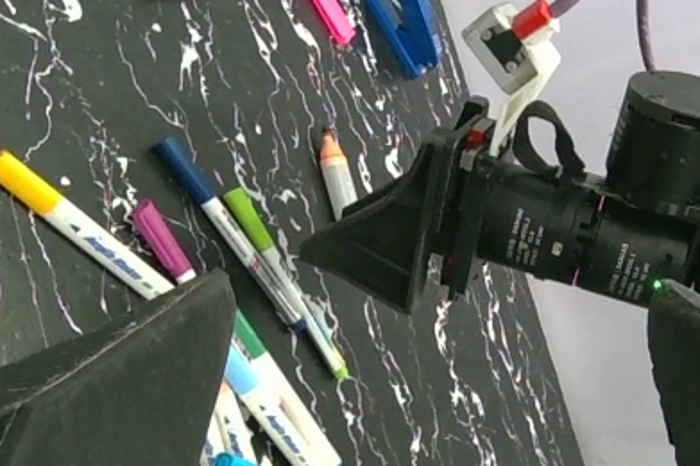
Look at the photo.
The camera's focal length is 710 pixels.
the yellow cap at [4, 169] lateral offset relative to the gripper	18.6 cm to the left
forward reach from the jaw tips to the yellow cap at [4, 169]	11.9 cm
